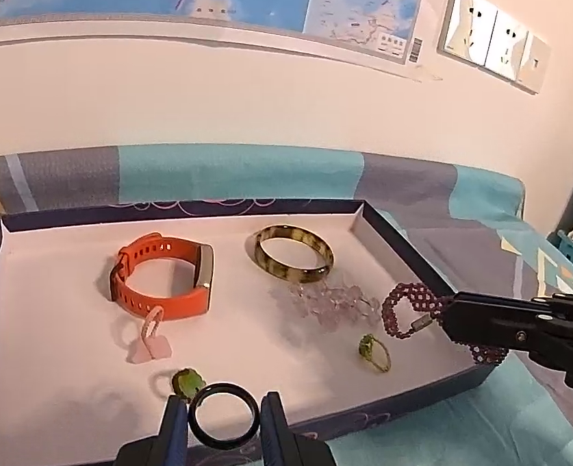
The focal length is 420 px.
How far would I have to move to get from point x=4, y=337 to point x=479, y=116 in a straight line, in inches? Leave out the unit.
23.1

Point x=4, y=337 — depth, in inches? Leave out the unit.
7.3

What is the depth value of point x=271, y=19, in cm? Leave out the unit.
34.1

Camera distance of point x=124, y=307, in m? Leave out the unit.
0.228

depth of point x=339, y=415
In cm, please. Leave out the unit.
17.3

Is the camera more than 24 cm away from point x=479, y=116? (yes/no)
Yes.

